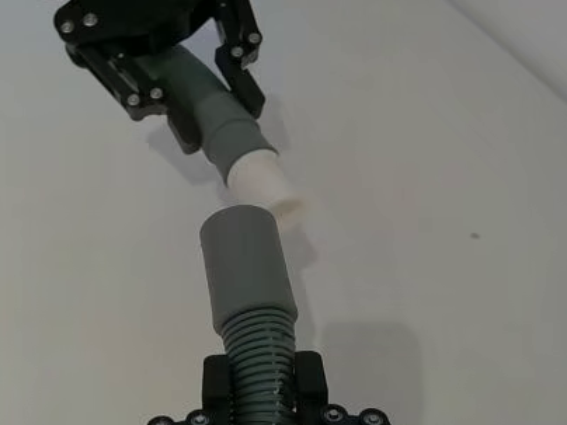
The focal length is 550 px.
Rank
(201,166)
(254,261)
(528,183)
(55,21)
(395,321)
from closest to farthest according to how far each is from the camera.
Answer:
(254,261), (55,21), (395,321), (201,166), (528,183)

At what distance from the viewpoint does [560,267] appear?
0.347m

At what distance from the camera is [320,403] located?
150mm

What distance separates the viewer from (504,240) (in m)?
0.355

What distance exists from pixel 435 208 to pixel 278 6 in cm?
24.7

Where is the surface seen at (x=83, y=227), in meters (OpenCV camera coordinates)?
(-0.114, 0.009, 0.306)

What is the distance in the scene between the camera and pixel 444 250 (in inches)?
13.45

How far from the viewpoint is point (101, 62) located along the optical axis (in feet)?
0.773

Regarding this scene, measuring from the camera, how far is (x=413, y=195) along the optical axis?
37.0cm

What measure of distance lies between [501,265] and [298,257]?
0.125m

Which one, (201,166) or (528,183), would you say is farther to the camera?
(528,183)

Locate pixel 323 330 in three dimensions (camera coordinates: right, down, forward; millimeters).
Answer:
(21, 63, 290)

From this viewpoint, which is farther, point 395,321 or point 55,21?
point 395,321

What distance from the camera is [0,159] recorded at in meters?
0.332

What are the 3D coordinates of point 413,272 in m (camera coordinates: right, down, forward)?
(0.075, 0.036, 0.327)

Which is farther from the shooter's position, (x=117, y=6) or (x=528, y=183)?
(x=528, y=183)

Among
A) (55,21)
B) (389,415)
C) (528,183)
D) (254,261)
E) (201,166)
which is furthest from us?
(528,183)

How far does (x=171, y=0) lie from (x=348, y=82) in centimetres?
23.0

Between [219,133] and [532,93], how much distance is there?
337mm

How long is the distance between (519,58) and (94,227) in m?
0.403

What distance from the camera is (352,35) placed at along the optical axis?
48.8 centimetres

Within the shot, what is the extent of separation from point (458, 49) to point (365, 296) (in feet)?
0.937

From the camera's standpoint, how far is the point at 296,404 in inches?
5.95
